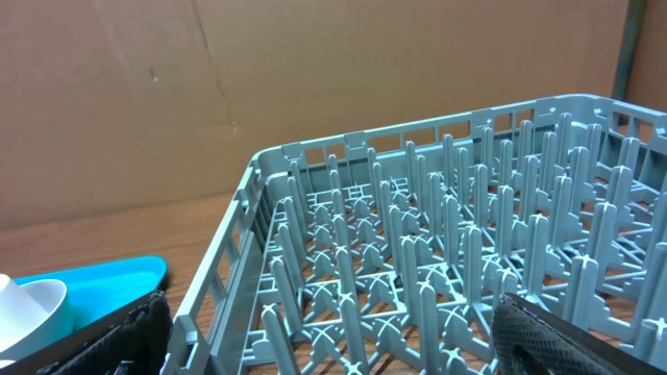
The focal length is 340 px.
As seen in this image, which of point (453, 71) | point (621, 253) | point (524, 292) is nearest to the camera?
point (524, 292)

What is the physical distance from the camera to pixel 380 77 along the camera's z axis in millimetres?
557

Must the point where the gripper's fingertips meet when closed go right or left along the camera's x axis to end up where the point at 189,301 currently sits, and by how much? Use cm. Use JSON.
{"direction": "left", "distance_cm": 9.6}

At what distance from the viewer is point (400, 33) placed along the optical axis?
528 millimetres

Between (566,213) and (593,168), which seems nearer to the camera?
(566,213)

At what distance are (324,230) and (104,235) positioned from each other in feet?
1.329

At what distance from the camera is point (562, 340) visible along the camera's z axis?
0.220 ft

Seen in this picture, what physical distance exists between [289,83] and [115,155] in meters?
0.346

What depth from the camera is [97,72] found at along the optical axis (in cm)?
54.3

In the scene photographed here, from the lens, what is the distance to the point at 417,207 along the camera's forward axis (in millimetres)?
457

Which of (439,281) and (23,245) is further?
(23,245)

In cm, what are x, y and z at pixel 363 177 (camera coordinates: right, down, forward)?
(5.0, -1.3, 51.6)

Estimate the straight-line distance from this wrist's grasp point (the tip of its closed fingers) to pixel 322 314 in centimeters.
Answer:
23.9

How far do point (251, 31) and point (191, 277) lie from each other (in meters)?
0.372

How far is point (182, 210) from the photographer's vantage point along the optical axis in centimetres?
60.9

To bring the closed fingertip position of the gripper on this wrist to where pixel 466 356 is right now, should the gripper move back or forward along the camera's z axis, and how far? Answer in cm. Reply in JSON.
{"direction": "forward", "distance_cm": 16.9}

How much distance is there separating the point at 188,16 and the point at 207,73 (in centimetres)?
8.6

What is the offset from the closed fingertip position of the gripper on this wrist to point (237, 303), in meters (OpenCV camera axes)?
(-0.083, 0.069, 0.204)

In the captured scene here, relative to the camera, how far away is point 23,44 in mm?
523

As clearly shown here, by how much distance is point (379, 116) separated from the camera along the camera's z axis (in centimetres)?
58.4

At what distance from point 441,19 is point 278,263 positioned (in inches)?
18.10

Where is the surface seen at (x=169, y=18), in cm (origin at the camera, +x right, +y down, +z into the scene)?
(-24.6, -25.6, 51.0)

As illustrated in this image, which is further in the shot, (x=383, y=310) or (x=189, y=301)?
(x=383, y=310)

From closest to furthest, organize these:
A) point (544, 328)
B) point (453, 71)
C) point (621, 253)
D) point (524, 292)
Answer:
1. point (544, 328)
2. point (524, 292)
3. point (621, 253)
4. point (453, 71)

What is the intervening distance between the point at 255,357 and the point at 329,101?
0.414 m

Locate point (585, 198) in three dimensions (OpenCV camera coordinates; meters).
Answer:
(0.303, 0.015, 0.398)

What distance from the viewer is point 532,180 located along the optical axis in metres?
0.381
